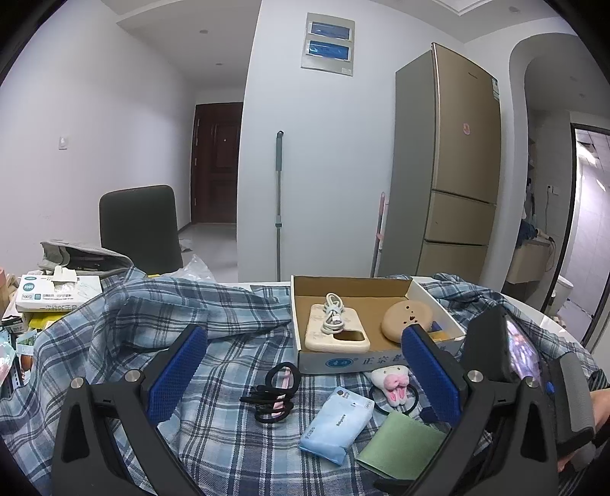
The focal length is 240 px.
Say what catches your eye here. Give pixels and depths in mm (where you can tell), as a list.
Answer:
- dark chair [140,225]: 771 mm
- tissue box [56,294]
- mop [278,210]: 1353 mm
- plush bunny hair tie [392,381]
- blue plaid fabric [152,316]: 228 mm
- blue wipes pack [336,423]: 163 mm

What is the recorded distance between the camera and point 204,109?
3171 mm

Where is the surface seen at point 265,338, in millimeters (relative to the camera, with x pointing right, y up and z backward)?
(-54, -111, -308)

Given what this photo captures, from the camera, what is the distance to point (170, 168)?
8.964 feet

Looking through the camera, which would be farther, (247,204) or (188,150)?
(188,150)

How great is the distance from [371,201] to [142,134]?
2.420 m

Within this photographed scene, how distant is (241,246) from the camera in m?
1.417

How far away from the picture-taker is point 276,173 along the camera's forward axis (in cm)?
129.9

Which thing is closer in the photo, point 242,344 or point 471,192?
point 242,344

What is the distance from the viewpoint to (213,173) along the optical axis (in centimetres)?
358.2

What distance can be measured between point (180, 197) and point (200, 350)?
3.811 m

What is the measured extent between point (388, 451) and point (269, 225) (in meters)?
1.337

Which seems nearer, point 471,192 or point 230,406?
point 230,406

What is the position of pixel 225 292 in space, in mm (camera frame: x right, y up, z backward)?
(-114, -49, -321)

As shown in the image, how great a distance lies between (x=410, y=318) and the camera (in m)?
0.318

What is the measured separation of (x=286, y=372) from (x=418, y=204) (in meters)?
1.118

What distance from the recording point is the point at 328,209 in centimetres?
141.5

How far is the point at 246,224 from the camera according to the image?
137.7 centimetres
